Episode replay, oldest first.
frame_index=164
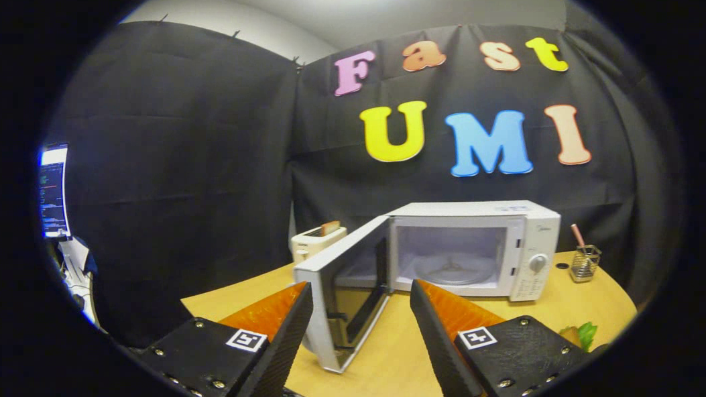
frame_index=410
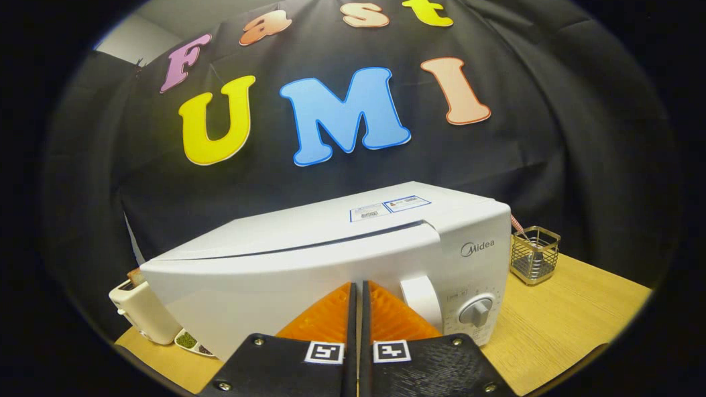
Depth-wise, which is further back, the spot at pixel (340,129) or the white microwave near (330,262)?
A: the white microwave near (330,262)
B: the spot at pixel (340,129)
B
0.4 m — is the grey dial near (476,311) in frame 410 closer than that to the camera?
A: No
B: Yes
B
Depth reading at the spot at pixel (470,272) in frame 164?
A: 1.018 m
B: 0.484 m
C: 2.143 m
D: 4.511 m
B
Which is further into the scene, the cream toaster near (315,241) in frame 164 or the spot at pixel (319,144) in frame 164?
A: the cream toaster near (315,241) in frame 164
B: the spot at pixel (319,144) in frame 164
B
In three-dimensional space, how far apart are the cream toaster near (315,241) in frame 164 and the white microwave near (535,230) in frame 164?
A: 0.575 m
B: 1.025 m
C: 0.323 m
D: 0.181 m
A
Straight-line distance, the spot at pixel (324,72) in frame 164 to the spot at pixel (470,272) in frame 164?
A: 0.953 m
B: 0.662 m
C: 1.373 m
C
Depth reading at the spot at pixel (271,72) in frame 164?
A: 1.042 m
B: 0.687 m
A
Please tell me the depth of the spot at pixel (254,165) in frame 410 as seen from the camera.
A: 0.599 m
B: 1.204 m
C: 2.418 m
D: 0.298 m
A
